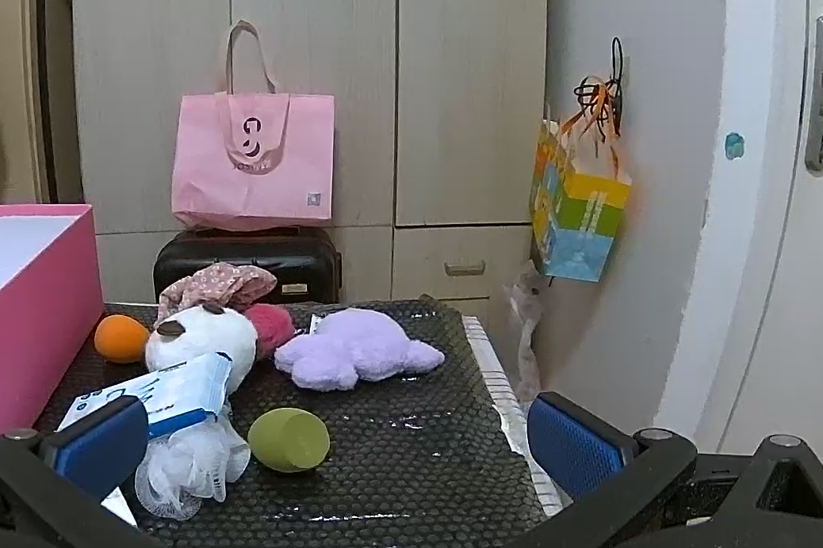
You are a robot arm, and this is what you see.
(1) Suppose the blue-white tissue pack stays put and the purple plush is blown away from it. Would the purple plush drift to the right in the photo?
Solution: yes
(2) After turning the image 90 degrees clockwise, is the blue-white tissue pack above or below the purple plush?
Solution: above
